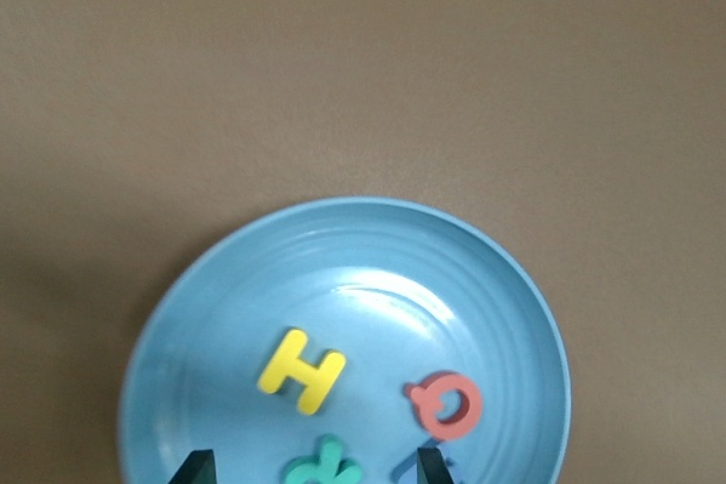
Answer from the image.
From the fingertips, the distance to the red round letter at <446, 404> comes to nine centimetres.
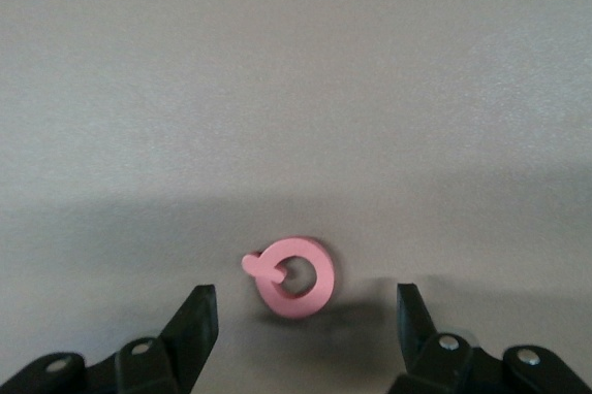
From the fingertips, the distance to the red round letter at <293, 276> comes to one centimetre.
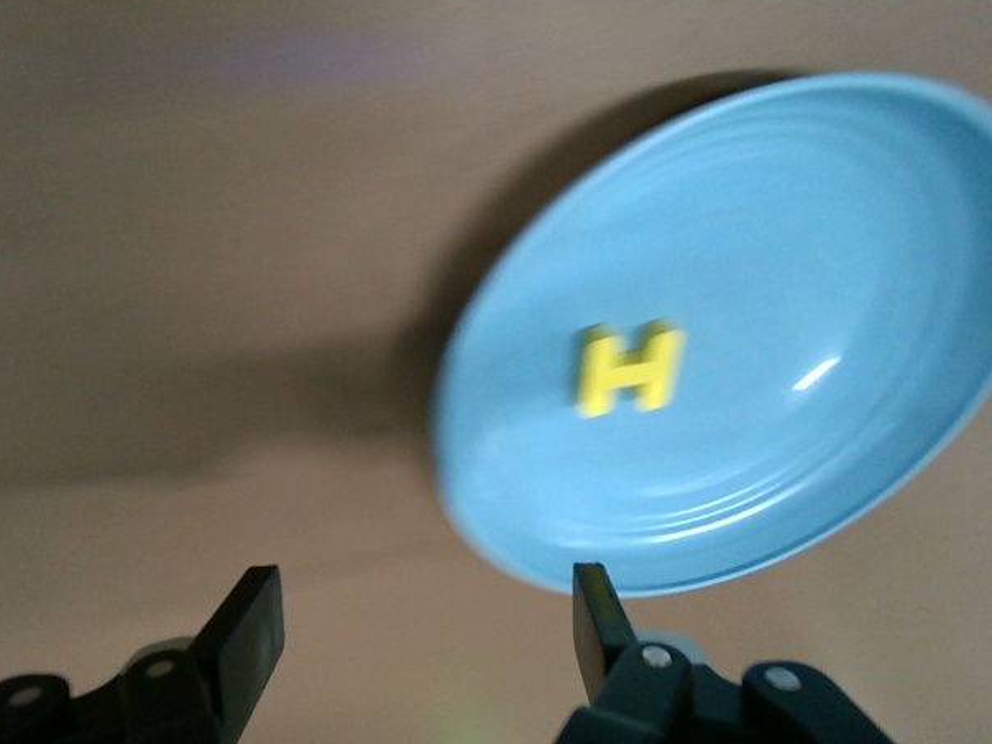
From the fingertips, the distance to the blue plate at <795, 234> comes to fifteen centimetres.
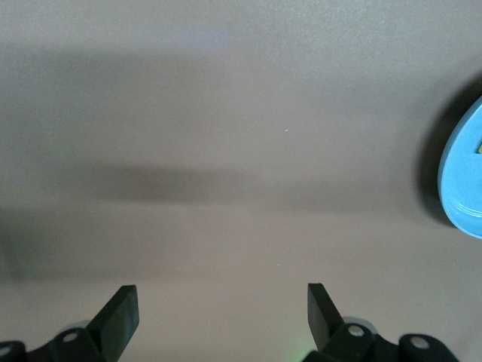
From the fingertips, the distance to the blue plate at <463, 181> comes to twenty-nine centimetres.
